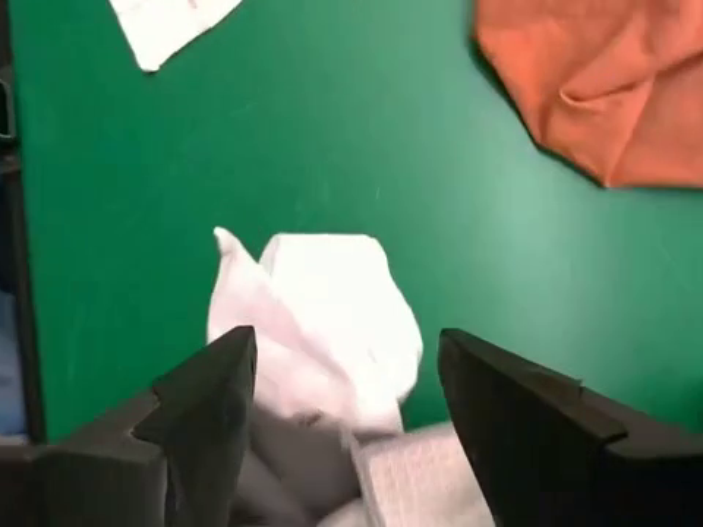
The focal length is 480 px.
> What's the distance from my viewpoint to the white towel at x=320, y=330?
The distance from the camera to the white towel at x=320, y=330 is 25 cm.
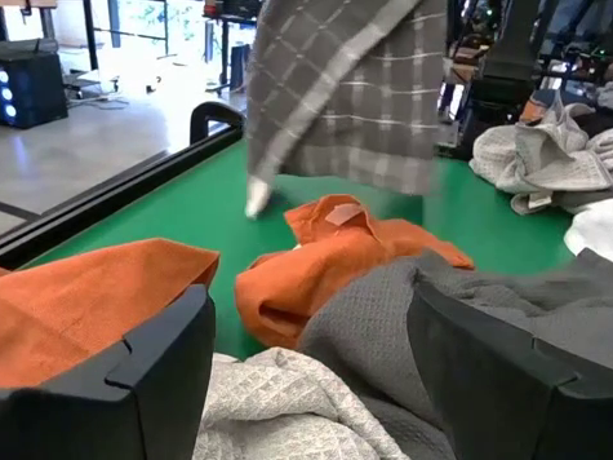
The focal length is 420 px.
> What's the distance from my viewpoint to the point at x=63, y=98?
The distance from the camera to the point at x=63, y=98 is 347 cm.
